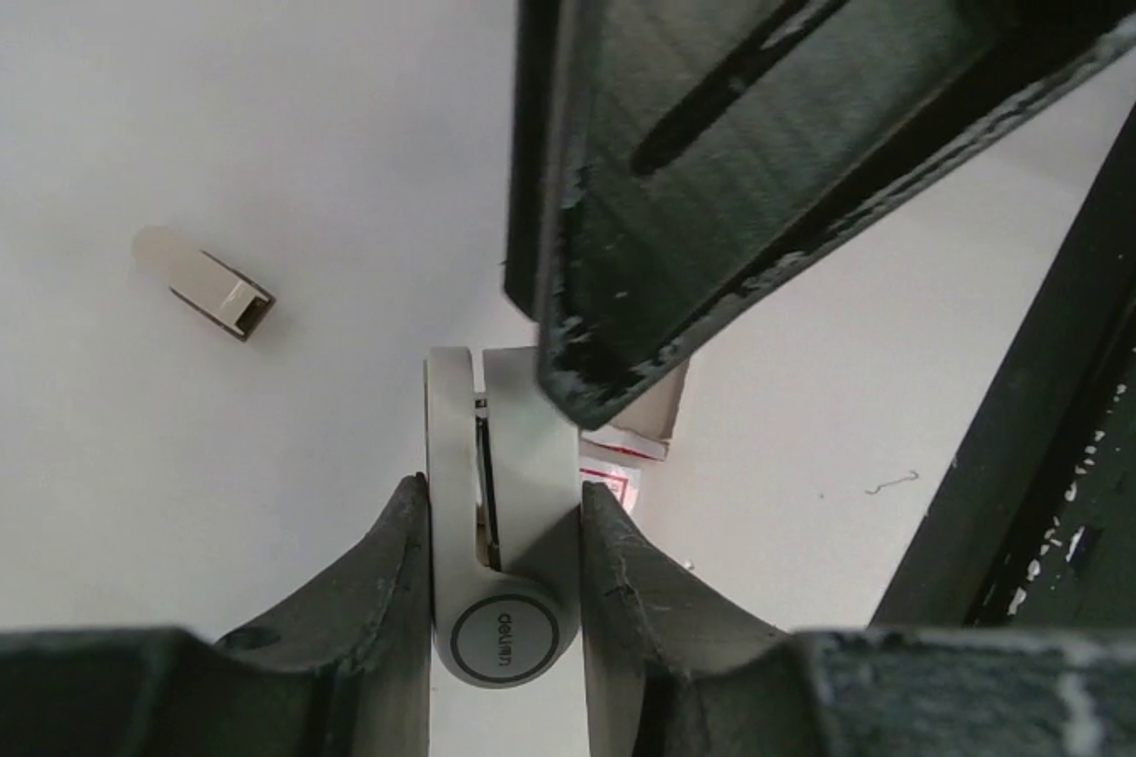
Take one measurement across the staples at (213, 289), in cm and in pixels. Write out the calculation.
Actual size ≈ 6.7 cm
Edges: (136, 237), (260, 320)
Apparent size = sqrt((260 - 136)^2 + (320 - 237)^2) = 149 px
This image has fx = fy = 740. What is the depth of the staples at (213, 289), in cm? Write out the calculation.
Distance = focal length * actual size / apparent size = 740 * 6.7 / 149 = 33.3 cm
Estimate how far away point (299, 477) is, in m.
0.34
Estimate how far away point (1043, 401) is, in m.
0.29
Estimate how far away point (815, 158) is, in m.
0.09
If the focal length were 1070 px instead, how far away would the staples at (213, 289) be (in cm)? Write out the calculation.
Distance = focal length * actual size / apparent size = 1070 * 6.7 / 149 = 48.1 cm
